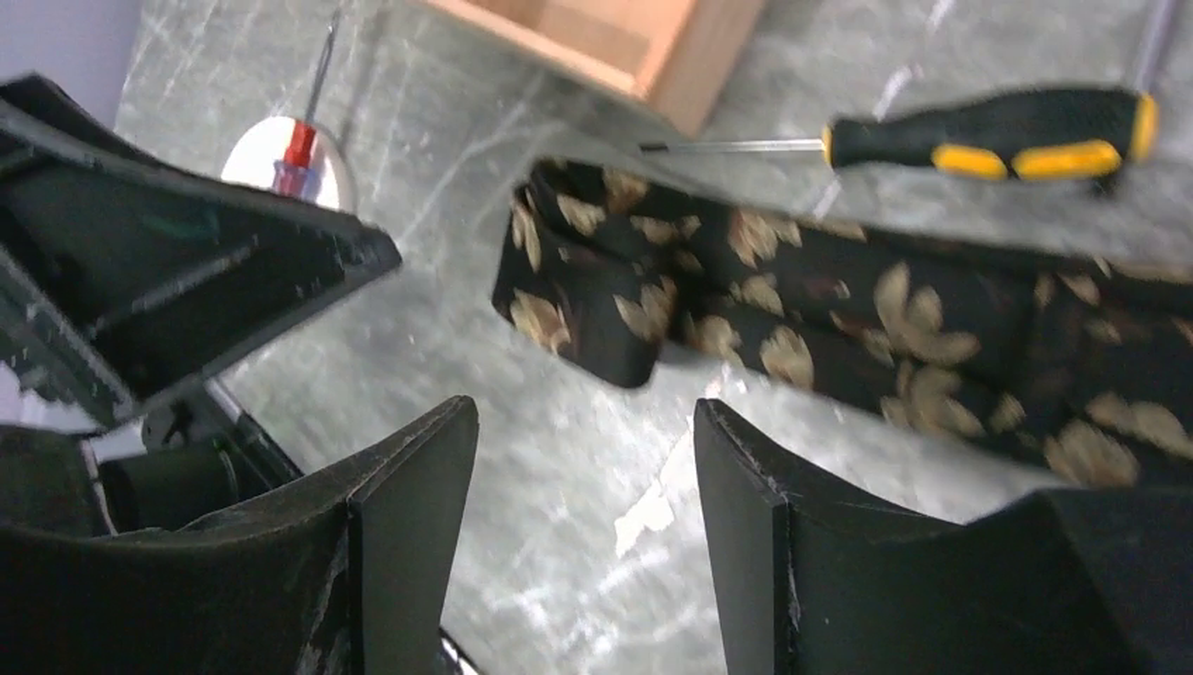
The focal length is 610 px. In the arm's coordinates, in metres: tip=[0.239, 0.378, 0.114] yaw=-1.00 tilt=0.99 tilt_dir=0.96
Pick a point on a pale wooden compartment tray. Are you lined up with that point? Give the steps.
Pale wooden compartment tray: at (652, 49)
Going straight down, the gripper lands at: (726, 384)
Offset right in the picture ≈ -0.005 m
Offset up in the picture ≈ 0.110 m
Picture right, in the arm's axes = (cos(yaw), sin(yaw)) = (cos(-1.00), sin(-1.00)) = (0.540, -0.841)
Picture up, in the arm's axes = (-sin(yaw), cos(yaw)) = (0.841, 0.540)
Move = offset right × picture right + offset up × picture up = -0.005 × (0.540, -0.841) + 0.110 × (0.841, 0.540) = (0.090, 0.064) m
New position = tip + move = (0.239, 0.378) + (0.090, 0.064) = (0.329, 0.442) m
Length of the move = √(0.090² + 0.064²) = 0.110 m
Lined up (within 0.02 m)? 0.110 ≥ 0.02, so no
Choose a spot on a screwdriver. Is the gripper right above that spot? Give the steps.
Screwdriver: at (1050, 132)
Going straight down, the gripper lands at: (726, 384)
Offset right in the picture ≈ 0.102 m
Offset up in the picture ≈ 0.074 m
Picture right, in the arm's axes = (cos(yaw), sin(yaw)) = (cos(-1.00), sin(-1.00)) = (0.540, -0.841)
Picture up, in the arm's axes = (-sin(yaw), cos(yaw)) = (0.841, 0.540)
Move = offset right × picture right + offset up × picture up = 0.102 × (0.540, -0.841) + 0.074 × (0.841, 0.540) = (0.117, -0.046) m
New position = tip + move = (0.239, 0.378) + (0.117, -0.046) = (0.356, 0.332) m
Length of the move = √(0.117² + (-0.046)²) = 0.126 m
Lined up (within 0.02 m)? 0.126 ≥ 0.02, so no
